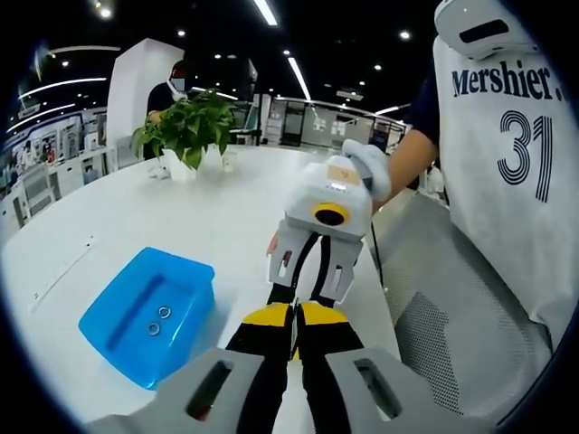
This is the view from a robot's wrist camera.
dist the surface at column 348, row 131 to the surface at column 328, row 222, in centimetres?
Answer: 620.0
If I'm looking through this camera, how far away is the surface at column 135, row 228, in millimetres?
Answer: 324
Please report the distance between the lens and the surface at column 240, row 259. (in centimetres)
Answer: 31.3
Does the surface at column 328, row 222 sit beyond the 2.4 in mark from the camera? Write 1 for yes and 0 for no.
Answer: 1
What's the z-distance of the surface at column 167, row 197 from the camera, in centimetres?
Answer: 48.7
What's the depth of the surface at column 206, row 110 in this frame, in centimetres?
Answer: 52.8
